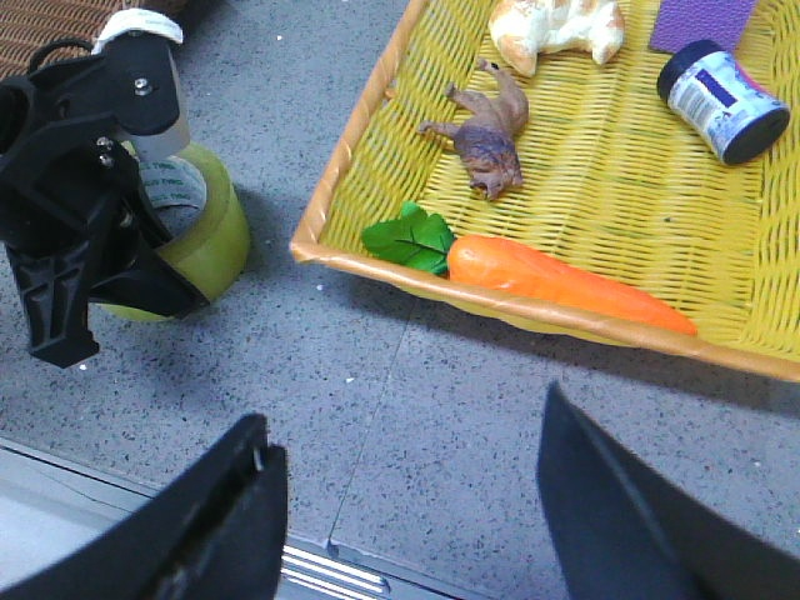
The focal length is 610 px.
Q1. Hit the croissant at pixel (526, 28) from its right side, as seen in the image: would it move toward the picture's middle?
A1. yes

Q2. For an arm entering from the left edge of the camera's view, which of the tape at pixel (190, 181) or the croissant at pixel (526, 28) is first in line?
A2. the tape

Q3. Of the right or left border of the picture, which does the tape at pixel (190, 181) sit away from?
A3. right

